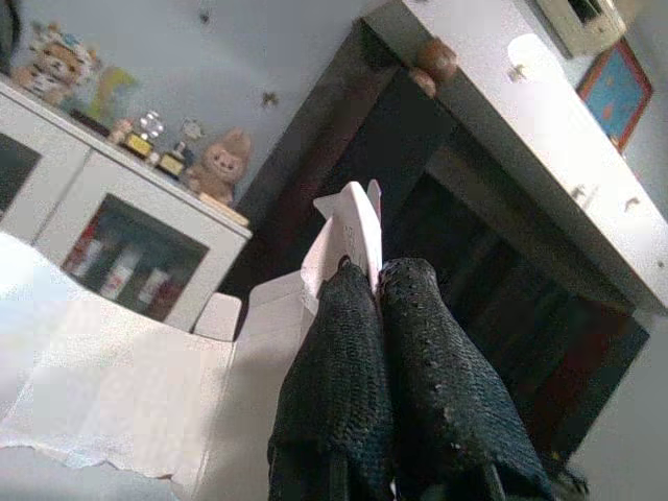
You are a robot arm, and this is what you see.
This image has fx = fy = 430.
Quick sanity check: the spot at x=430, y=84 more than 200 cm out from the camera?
nope
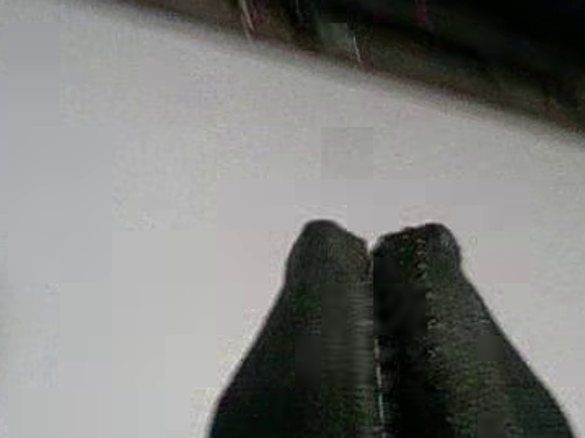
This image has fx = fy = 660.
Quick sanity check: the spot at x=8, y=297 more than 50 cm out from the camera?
nope
